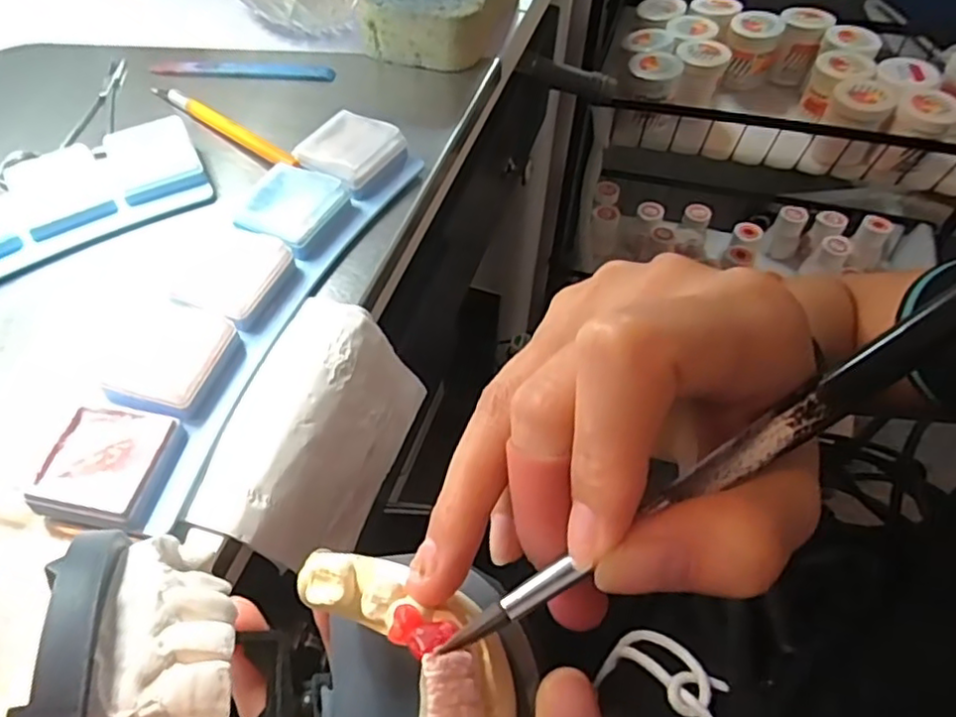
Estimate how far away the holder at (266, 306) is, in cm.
27.5
